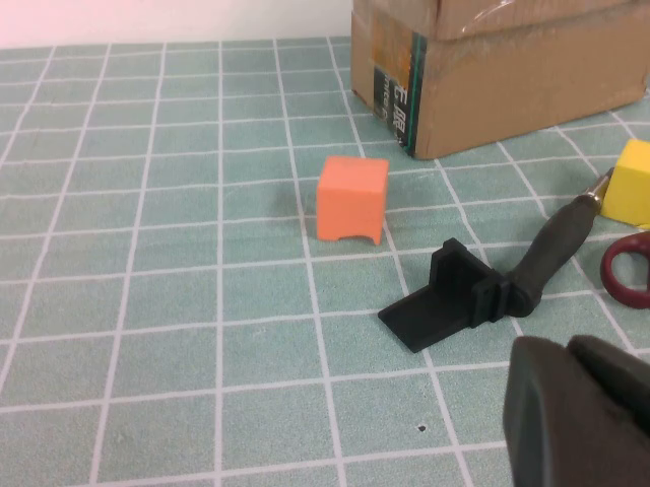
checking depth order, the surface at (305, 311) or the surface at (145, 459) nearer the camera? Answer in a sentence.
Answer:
In the depth comparison of the surface at (305, 311) and the surface at (145, 459), the closer one is the surface at (145, 459).
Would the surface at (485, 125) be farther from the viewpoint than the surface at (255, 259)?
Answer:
Yes.
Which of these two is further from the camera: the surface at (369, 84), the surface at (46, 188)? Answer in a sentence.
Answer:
Of the two, the surface at (369, 84) and the surface at (46, 188), the farther is the surface at (369, 84).
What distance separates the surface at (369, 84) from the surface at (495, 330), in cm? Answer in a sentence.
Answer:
distance from the surface at (369, 84) to the surface at (495, 330) is roughly 23.4 centimetres
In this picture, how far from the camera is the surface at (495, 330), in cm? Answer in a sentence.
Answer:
The z-distance from the camera to the surface at (495, 330) is 30.1 centimetres.
